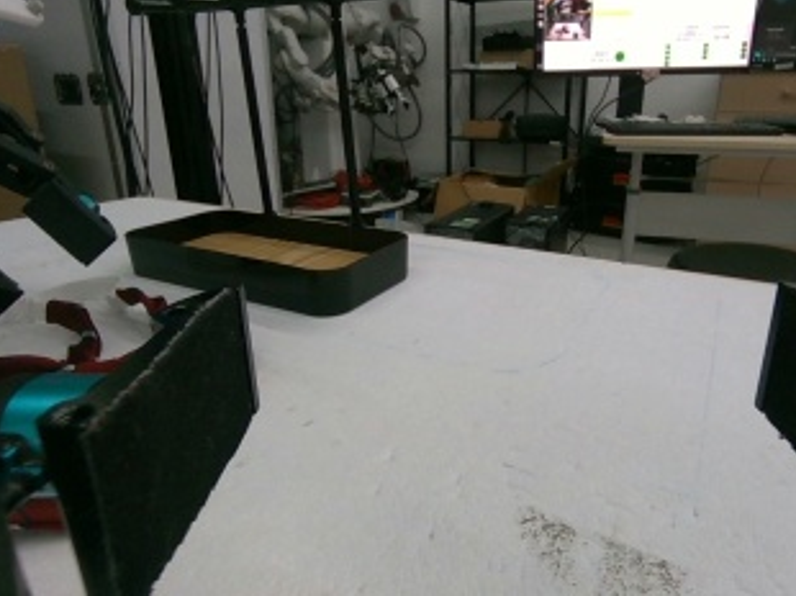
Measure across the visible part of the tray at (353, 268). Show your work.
Actual size ≈ 20.0 cm
Edges: (126, 240), (400, 279)
Size in the image = √((400 - 126)² + (279 - 240)²) = 277 px
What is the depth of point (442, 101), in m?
3.000
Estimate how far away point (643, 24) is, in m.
1.567
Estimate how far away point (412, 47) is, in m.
2.910
